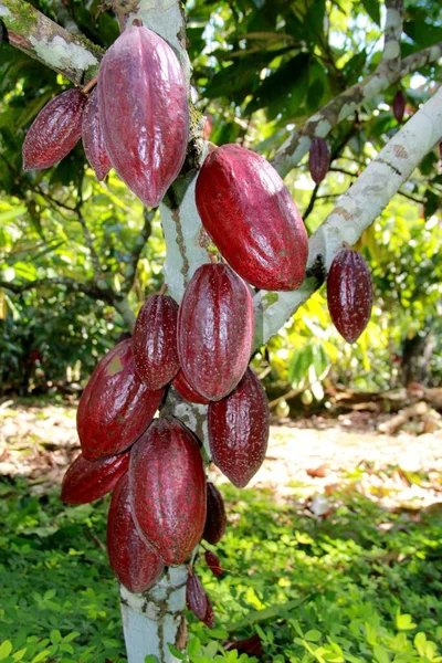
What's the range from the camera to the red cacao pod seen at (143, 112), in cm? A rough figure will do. 107 cm.
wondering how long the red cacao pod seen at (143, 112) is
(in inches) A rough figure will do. 8 in.
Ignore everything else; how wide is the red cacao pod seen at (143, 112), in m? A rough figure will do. 0.10 m.
